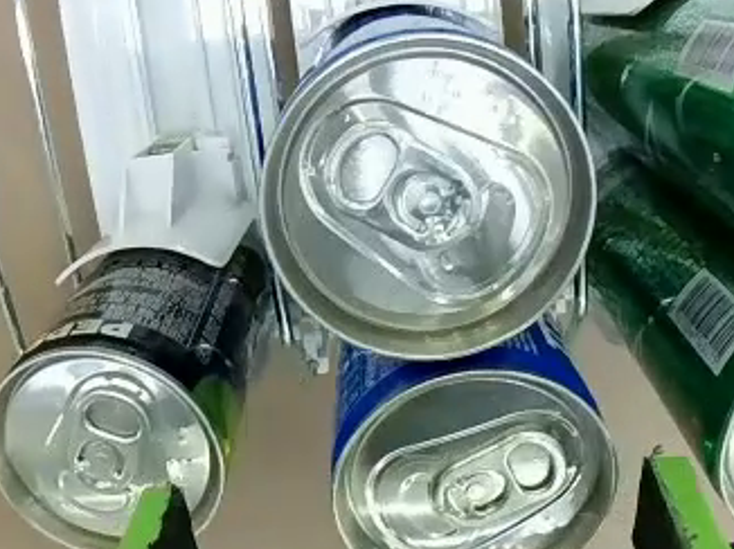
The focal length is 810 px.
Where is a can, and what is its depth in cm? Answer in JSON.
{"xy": [426, 203], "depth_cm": 12.4}
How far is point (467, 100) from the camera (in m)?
0.120
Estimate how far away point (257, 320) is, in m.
0.227
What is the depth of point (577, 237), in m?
0.126
